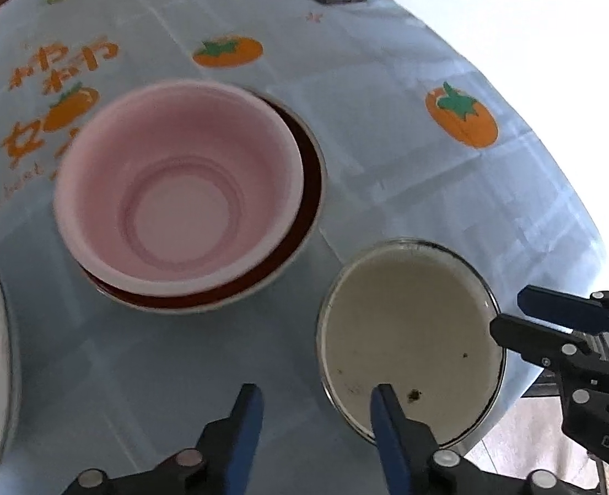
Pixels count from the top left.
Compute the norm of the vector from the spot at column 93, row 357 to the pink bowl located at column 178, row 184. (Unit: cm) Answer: 11 cm
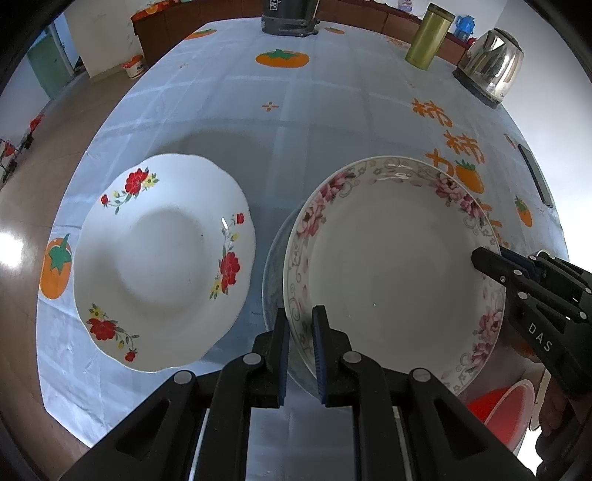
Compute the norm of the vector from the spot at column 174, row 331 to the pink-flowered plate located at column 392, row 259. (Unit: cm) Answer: 17 cm
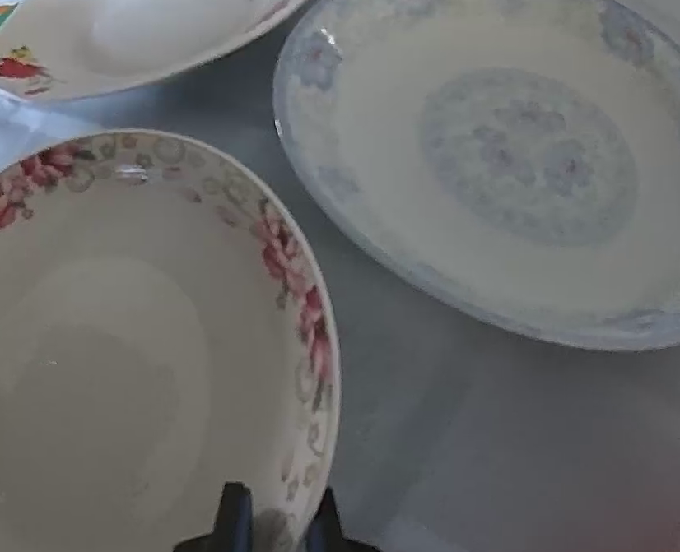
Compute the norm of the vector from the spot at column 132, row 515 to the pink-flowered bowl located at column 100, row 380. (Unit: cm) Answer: 5 cm
